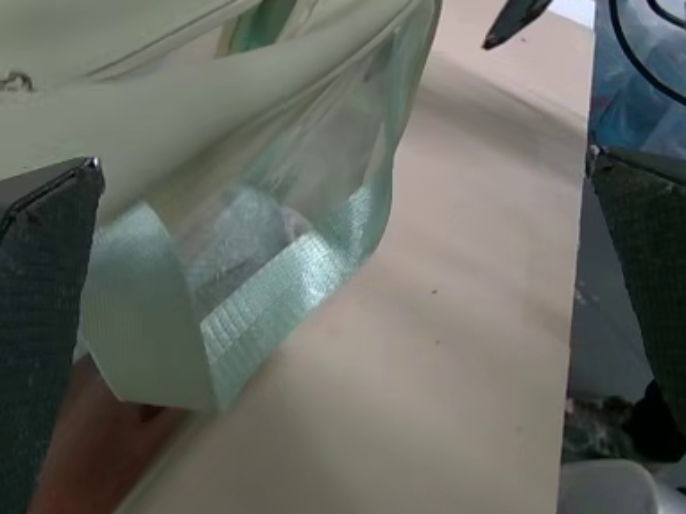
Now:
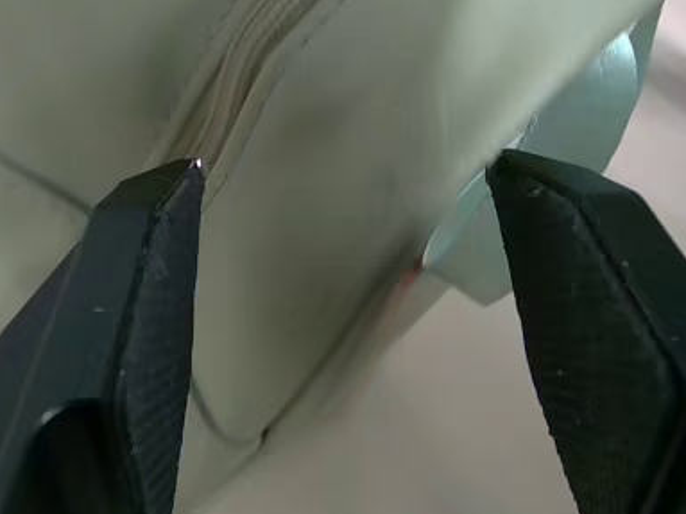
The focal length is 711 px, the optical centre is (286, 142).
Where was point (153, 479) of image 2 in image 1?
on the gripper
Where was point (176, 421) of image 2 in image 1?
on the gripper
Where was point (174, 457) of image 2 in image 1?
on the gripper
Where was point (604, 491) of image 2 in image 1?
on the gripper
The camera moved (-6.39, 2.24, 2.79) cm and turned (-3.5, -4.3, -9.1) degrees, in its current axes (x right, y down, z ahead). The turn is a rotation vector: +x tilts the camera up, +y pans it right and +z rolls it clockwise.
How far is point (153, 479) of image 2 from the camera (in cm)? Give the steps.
Same point in image 1: it moves with the camera, so can't triangulate
Depth by eye ≈ 6.8 cm
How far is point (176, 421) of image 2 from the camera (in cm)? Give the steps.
Same point in image 1: it moves with the camera, so can't triangulate
Depth by eye ≈ 7.5 cm
